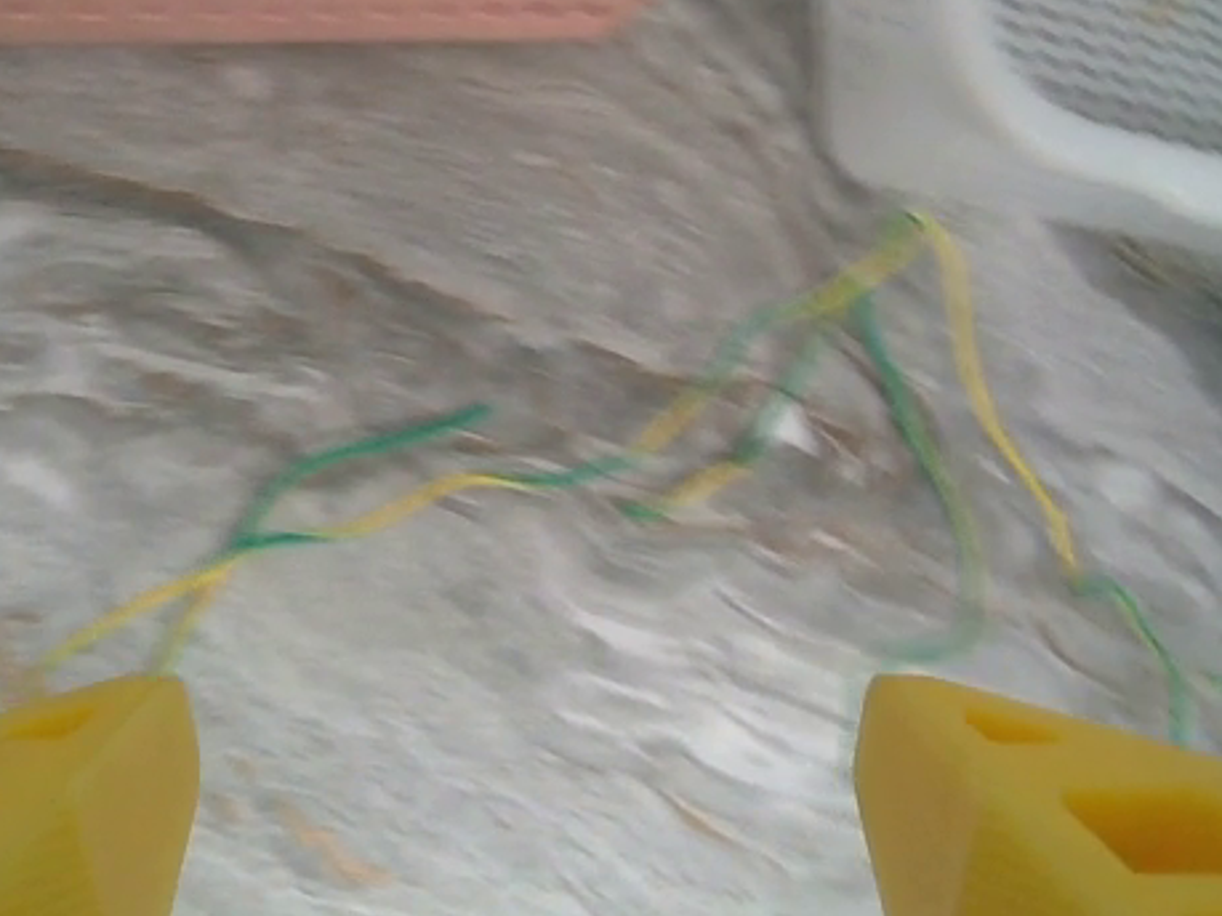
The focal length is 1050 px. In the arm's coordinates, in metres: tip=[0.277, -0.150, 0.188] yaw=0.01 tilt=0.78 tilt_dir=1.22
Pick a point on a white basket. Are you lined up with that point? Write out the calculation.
White basket: at (1092, 54)
Where the gripper would land if it went straight down: (290, 668)
Gap right in the image ≈ 0.272 m
Gap up in the image ≈ 0.210 m
Image right, in the arm's axes = (cos(yaw), sin(yaw)) = (cos(0.01), sin(0.01)) = (1.000, 0.010)
Image up, in the arm's axes = (-sin(yaw), cos(yaw)) = (-0.010, 1.000)
Move = gap right × image right + gap up × image up = 0.272 × (1.000, 0.010) + 0.210 × (-0.010, 1.000) = (0.270, 0.213) m
New position = tip + move = (0.277, -0.150) + (0.270, 0.213) = (0.547, 0.063) m
Length of the move = √(0.270² + 0.213²) = 0.344 m
Lined up (within 0.02 m)? 0.344 ≥ 0.02, so no
